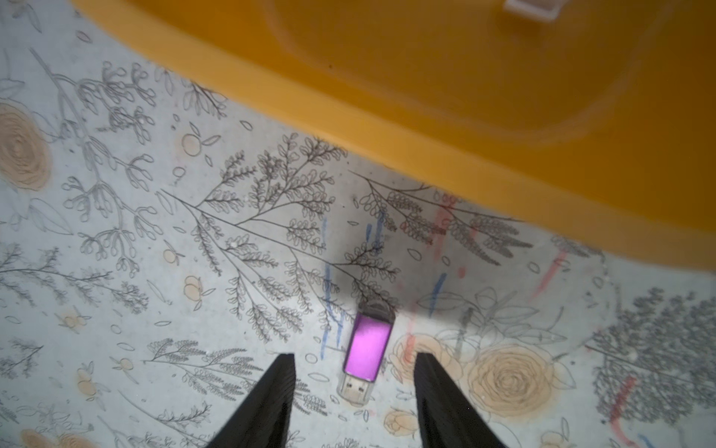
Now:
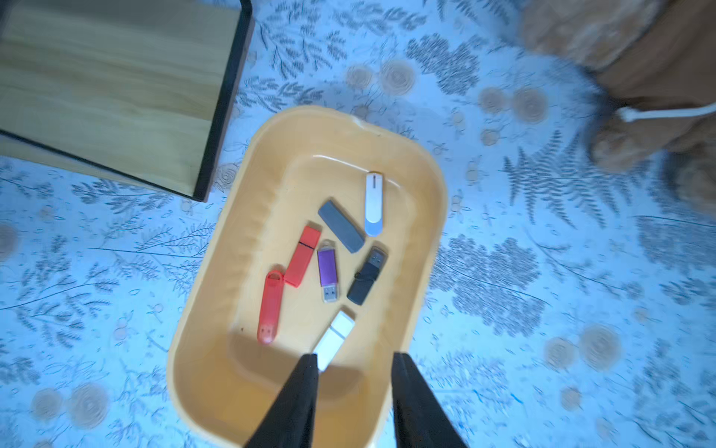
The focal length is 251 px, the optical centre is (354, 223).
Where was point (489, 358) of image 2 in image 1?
out of view
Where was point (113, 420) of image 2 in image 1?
[64, 177]
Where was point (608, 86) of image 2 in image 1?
out of view
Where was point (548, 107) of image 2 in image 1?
out of view
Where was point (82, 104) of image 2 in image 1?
out of view
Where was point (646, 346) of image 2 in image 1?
out of view
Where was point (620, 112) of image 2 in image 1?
out of view
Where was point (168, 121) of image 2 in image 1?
out of view
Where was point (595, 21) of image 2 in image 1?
out of view
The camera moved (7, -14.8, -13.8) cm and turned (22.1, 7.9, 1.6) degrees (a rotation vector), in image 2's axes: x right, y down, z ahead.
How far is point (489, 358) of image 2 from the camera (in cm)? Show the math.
Same point in image 1: out of view, so can't triangulate
Depth ≈ 24.5 cm
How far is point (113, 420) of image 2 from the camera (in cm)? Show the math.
Same point in image 1: (64, 177)
Lens distortion: small, but non-square pixels can throw off triangulation
Depth ≈ 24.0 cm
